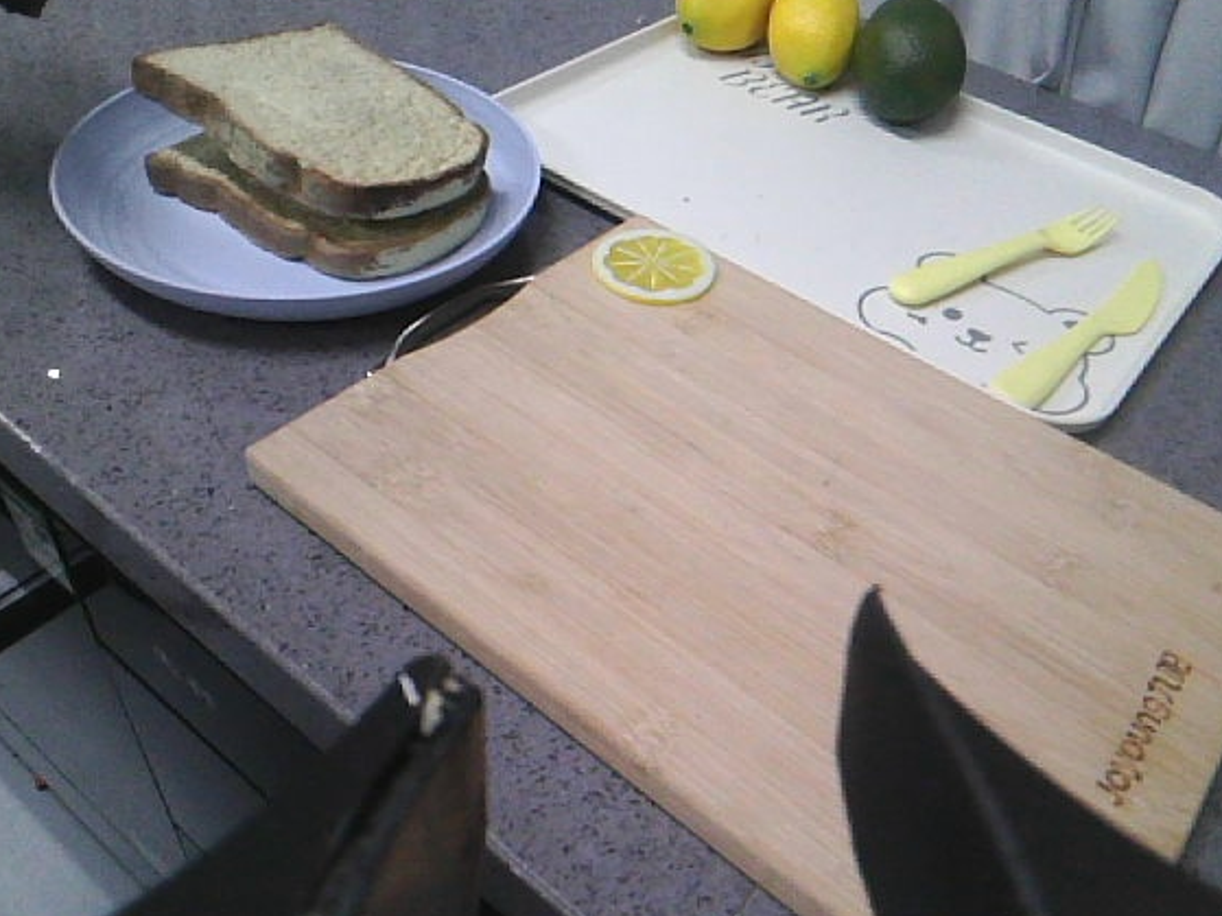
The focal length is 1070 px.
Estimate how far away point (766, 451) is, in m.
0.427
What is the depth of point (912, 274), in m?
0.539
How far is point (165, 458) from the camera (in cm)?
41.2
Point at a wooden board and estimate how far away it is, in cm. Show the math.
Pixel: (750, 525)
Edges: (351, 389), (1194, 815)
Span in pixels = sqrt((1194 - 351)^2 + (815 - 389)^2) = 945 px
Physical span: about 32.7 cm
Distance from the camera = focal length * physical span / span in pixels = 1070 * 32.7 / 945 = 37.0 cm
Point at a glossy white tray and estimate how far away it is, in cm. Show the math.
Pixel: (814, 186)
Edges: (598, 51), (1173, 327)
Span in pixels = sqrt((1173 - 598)^2 + (327 - 51)^2) = 638 px
Physical span: about 37.5 cm
Distance from the camera = focal length * physical span / span in pixels = 1070 * 37.5 / 638 = 62.9 cm
